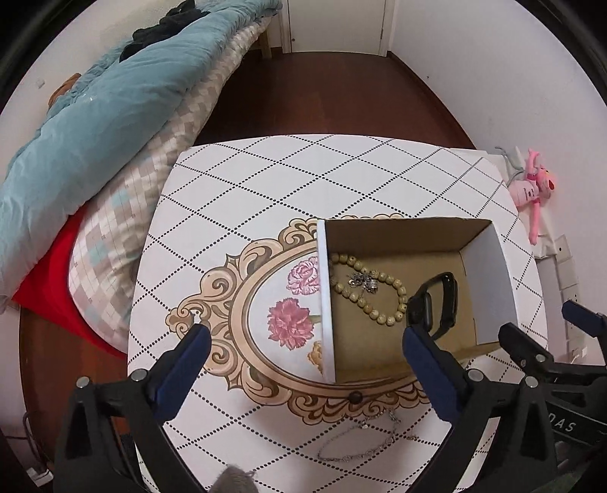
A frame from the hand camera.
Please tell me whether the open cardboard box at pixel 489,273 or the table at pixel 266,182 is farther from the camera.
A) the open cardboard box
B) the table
B
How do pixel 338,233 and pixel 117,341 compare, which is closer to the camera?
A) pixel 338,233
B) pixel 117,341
A
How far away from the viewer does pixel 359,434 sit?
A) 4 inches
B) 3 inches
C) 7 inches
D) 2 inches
C
